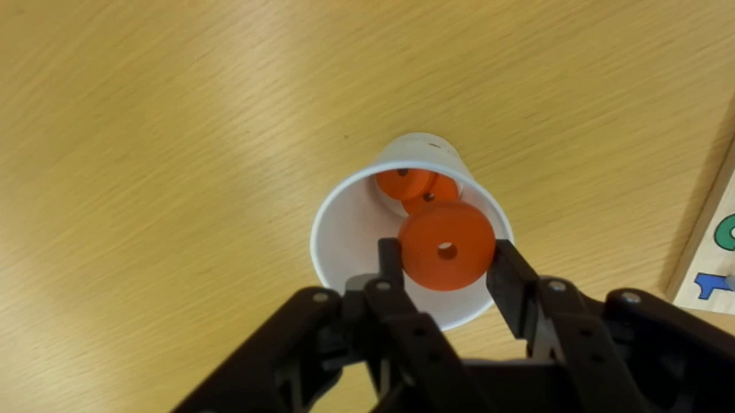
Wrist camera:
- the pierced orange disc at (447, 253) z-depth (millimetres): 166
- larger camera distance pixel (418, 62) or pixel (200, 175): pixel (200, 175)
- the pierced orange disc at (447, 253) distance from pixel (534, 165) (millimetres): 137
- pixel (534, 165) z distance from camera (millimetres): 271
- proximity winner pixel (401, 354) vs pixel (250, 107): pixel (401, 354)
- pixel (708, 95) distance from lens (millimetres): 239
